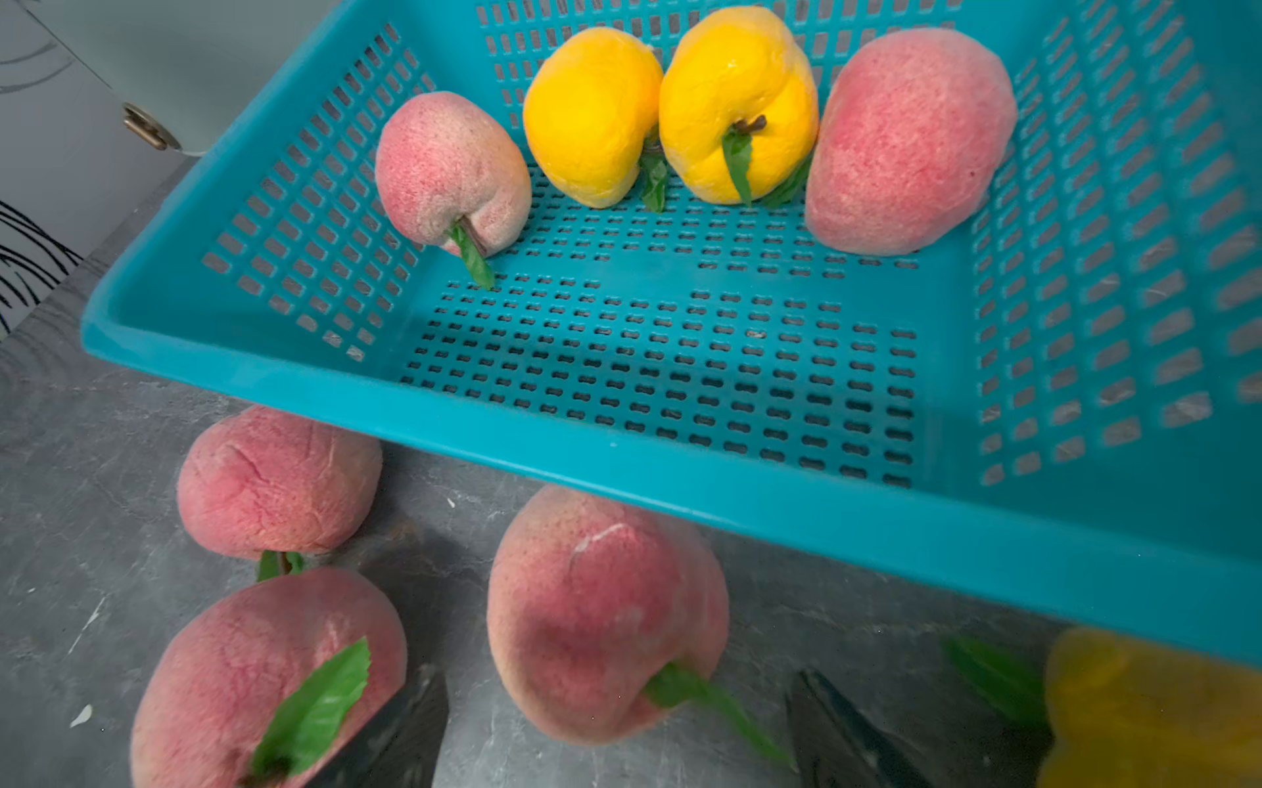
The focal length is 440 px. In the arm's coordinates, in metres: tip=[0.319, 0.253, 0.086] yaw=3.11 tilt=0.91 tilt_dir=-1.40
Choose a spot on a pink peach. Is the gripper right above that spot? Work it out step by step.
Pink peach: pixel (601, 600)
Where the gripper would land: (636, 639)
Gap right in the image ≈ -0.008 m
Gap up in the image ≈ 0.008 m
Image right, in the arm's axes = (cos(yaw), sin(yaw)) = (cos(3.11), sin(3.11)) = (-1.000, 0.032)
Image up, in the arm's axes = (-sin(yaw), cos(yaw)) = (-0.032, -1.000)
Move = gap right × image right + gap up × image up = -0.008 × (-1.000, 0.032) + 0.008 × (-0.032, -1.000) = (0.008, -0.008) m
New position = tip + move = (0.319, 0.253) + (0.008, -0.008) = (0.327, 0.245) m
Length of the move = √(0.008² + (-0.008)²) = 0.011 m
Lined up (within 0.02 m)? 0.011 < 0.02, so yes
